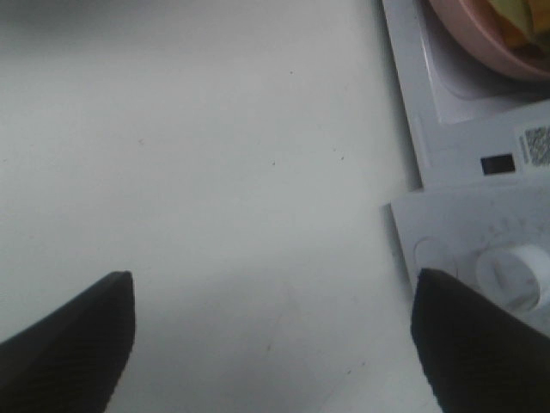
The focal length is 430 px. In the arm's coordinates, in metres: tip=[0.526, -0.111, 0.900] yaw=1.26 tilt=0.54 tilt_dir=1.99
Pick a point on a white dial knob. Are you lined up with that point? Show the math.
White dial knob: at (516, 275)
Where the gripper would land: (165, 237)
Gap right in the picture ≈ 0.154 m
Gap up in the picture ≈ -0.015 m
Picture right, in the arm's axes = (cos(yaw), sin(yaw)) = (cos(1.26), sin(1.26)) = (0.306, 0.952)
Picture up, in the arm's axes = (-sin(yaw), cos(yaw)) = (-0.952, 0.306)
Move = gap right × picture right + gap up × picture up = 0.154 × (0.306, 0.952) + (-0.015) × (-0.952, 0.306) = (0.061, 0.142) m
New position = tip + move = (0.526, -0.111) + (0.061, 0.142) = (0.587, 0.031) m
Distance to move = √(0.061² + 0.142²) = 0.155 m
Lined up (within 0.02 m)? 0.155 ≥ 0.02, so no
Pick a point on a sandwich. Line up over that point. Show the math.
Sandwich: at (520, 17)
Where the gripper would land: (165, 237)
Gap right in the picture ≈ 0.246 m
Gap up in the picture ≈ 0.154 m
Picture right, in the arm's axes = (cos(yaw), sin(yaw)) = (cos(1.26), sin(1.26)) = (0.306, 0.952)
Picture up, in the arm's axes = (-sin(yaw), cos(yaw)) = (-0.952, 0.306)
Move = gap right × picture right + gap up × picture up = 0.246 × (0.306, 0.952) + 0.154 × (-0.952, 0.306) = (-0.071, 0.281) m
New position = tip + move = (0.526, -0.111) + (-0.071, 0.281) = (0.455, 0.170) m
Distance to move = √((-0.071)² + 0.281²) = 0.290 m
Lined up before the move (within 0.02 m)? 0.290 ≥ 0.02, so no
